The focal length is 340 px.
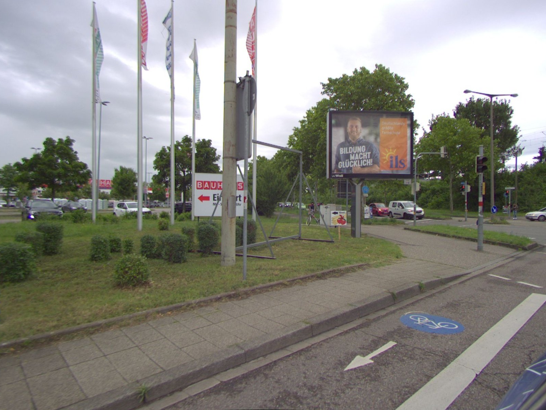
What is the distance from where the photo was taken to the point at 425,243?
12895mm

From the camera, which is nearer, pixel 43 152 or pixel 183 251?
pixel 183 251

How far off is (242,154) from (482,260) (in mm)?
7199

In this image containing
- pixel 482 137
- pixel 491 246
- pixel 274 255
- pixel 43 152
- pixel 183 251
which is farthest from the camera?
pixel 482 137

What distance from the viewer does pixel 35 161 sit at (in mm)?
32433

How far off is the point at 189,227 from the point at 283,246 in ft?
9.41

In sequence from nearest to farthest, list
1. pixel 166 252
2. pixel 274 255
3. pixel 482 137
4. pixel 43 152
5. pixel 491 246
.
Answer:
pixel 166 252 → pixel 274 255 → pixel 491 246 → pixel 43 152 → pixel 482 137

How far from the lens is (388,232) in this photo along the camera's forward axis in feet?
56.1

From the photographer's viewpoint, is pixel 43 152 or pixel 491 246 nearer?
pixel 491 246

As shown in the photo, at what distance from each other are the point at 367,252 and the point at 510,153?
52.8 metres

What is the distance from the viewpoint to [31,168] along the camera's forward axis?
32777 millimetres

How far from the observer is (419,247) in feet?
37.3

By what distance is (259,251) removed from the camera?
9.30m

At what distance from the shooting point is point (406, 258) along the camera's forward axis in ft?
29.6

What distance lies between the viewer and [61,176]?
3339 centimetres

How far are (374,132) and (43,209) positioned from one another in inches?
757

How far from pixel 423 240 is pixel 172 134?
13261 mm

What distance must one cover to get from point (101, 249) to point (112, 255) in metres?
0.76

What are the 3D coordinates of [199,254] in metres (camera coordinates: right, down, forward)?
(-1.88, 1.22, 8.65)

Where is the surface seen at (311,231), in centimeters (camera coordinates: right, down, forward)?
(162, 105, 1421)

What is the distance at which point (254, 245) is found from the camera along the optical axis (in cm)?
965

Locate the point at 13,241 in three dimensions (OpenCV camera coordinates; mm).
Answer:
(-4856, 653, 6234)

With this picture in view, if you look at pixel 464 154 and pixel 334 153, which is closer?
pixel 334 153
